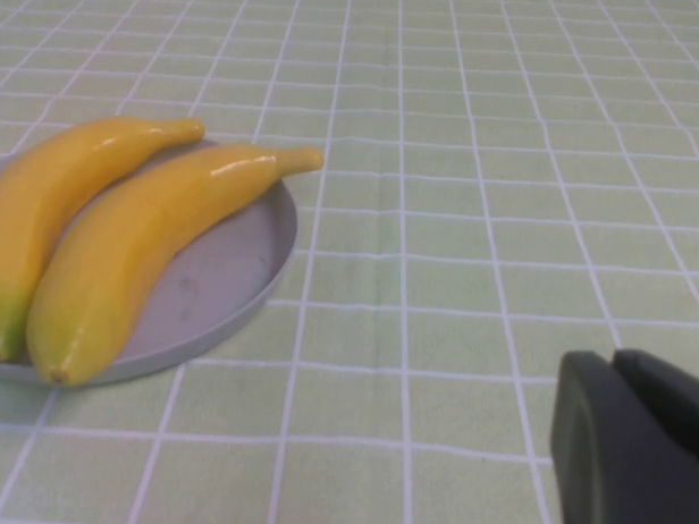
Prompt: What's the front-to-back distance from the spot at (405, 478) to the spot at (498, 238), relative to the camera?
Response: 12.2 centimeters.

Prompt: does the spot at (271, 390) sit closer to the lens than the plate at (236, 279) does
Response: Yep.

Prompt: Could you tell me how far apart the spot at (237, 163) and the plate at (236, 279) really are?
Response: 6.5 centimeters.

